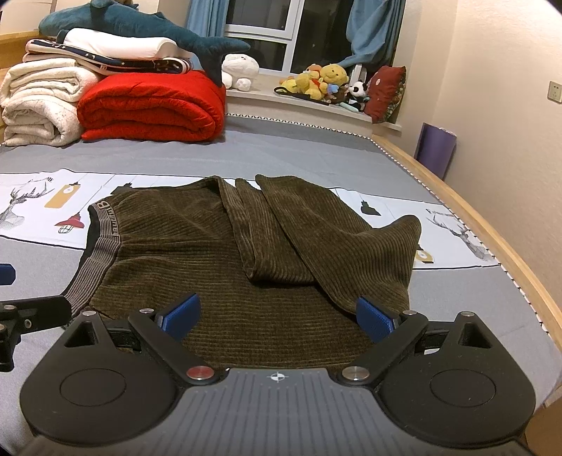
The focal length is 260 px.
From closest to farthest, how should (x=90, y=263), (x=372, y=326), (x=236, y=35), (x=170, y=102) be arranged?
1. (x=372, y=326)
2. (x=90, y=263)
3. (x=170, y=102)
4. (x=236, y=35)

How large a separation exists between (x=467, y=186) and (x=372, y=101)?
76.0cm

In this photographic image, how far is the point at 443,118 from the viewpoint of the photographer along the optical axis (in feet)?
4.110

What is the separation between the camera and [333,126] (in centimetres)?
142.6

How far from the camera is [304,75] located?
1.445m

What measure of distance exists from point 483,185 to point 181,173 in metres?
1.335

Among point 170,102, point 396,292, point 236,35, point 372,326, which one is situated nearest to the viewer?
point 372,326

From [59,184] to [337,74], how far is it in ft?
5.099

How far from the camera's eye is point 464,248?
1.930 feet

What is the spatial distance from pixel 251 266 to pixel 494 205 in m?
1.213

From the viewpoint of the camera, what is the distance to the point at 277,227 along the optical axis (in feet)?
1.523

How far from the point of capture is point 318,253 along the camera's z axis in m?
0.406

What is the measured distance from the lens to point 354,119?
1.401 meters

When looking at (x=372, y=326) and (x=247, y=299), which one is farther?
(x=247, y=299)

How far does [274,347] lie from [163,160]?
67.3 centimetres

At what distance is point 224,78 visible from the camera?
49.20 inches

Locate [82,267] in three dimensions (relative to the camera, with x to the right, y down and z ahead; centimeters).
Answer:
(-28.6, 4.8, 30.5)

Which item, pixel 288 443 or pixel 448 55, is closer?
pixel 288 443

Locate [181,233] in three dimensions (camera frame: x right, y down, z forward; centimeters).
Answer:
(-16.6, -0.3, 43.1)

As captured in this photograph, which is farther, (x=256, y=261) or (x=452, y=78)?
(x=452, y=78)

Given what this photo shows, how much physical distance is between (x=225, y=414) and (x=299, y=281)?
34.5 cm

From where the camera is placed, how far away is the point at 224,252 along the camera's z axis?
1.391 feet

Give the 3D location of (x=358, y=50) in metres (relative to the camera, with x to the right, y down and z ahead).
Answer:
(0.584, -1.342, 1.501)
